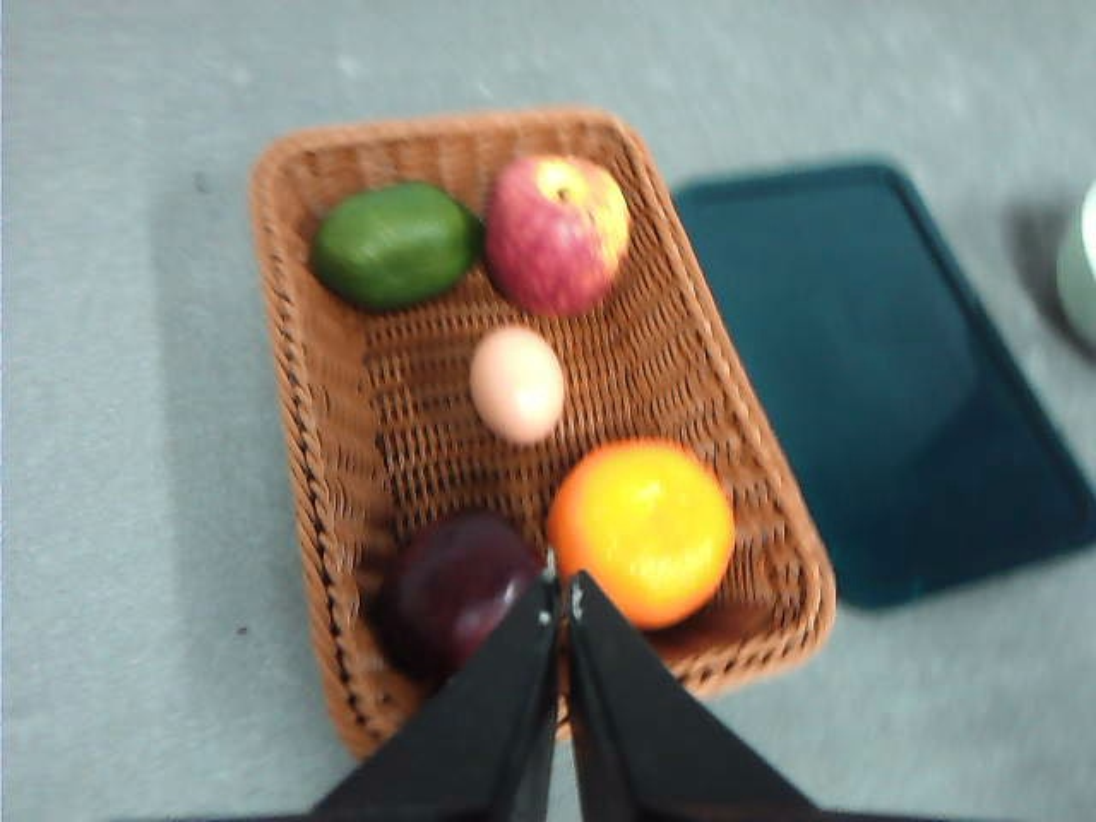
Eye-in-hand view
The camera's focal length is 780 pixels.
Which side of the dark red apple at pixel (x=466, y=565), left or right in the camera view, faces away from the orange at pixel (x=641, y=518)?
left
If a reach ended at the dark red apple at pixel (x=466, y=565) instead of the orange at pixel (x=641, y=518), which way must the arm go to fix it, right or left?
right
Printing this photo line by line beginning at the top, would the dark red apple at pixel (x=466, y=565) start printing earlier than the egg at pixel (x=516, y=381)?
no
